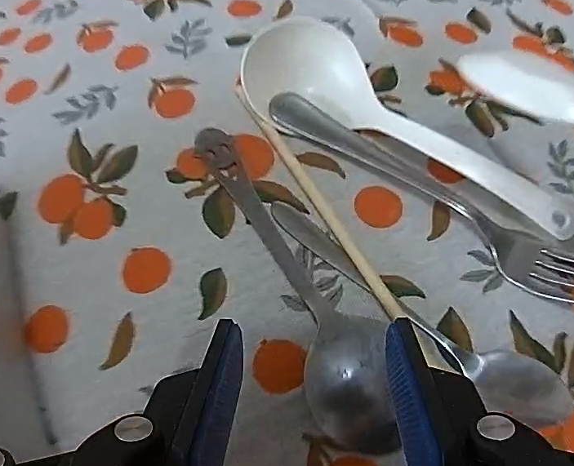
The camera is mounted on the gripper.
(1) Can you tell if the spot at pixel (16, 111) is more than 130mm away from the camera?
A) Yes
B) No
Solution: A
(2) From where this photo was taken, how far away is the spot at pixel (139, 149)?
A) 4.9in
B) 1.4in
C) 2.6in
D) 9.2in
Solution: D
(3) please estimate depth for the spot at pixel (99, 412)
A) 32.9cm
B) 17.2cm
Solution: B
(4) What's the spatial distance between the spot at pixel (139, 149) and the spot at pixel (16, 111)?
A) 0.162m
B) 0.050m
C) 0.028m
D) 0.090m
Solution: D
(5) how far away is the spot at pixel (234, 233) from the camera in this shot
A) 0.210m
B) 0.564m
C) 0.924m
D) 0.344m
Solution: A
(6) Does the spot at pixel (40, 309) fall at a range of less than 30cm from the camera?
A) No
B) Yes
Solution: B
